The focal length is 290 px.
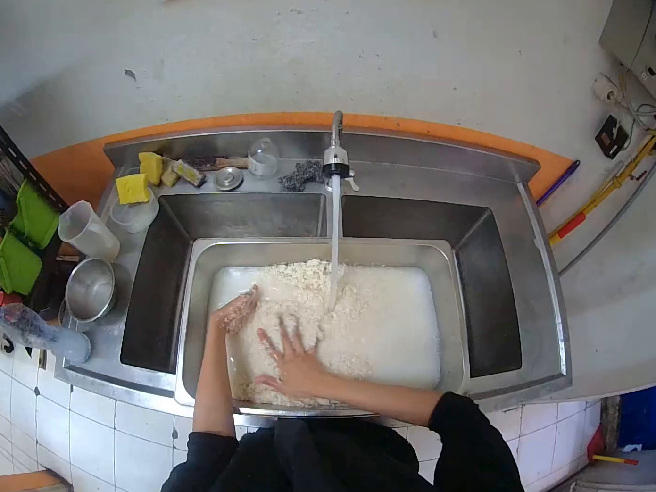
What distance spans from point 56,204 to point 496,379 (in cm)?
128.5

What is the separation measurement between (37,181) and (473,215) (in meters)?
1.367

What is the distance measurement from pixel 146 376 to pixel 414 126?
0.956 metres

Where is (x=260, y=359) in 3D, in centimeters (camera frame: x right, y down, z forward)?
(-11.9, 20.6, 48.6)

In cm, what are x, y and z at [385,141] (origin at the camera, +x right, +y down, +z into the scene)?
(17.3, -30.5, 80.5)

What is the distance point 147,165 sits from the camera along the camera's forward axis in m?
0.735

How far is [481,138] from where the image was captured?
0.797 m

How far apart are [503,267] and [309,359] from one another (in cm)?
63.9

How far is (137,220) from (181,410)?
520mm

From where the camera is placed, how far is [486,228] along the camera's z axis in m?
0.862

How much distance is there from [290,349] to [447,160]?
2.477 feet

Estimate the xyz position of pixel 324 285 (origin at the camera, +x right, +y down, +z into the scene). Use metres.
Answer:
(-0.006, 0.082, 0.597)

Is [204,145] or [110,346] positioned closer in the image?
[110,346]

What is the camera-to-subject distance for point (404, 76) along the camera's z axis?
609mm

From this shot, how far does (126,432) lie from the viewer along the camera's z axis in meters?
1.026

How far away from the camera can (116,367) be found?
1.671ft

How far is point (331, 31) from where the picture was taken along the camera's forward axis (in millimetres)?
501

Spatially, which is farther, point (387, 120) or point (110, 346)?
point (387, 120)

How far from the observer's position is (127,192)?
0.673m

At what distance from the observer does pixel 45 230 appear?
480 millimetres
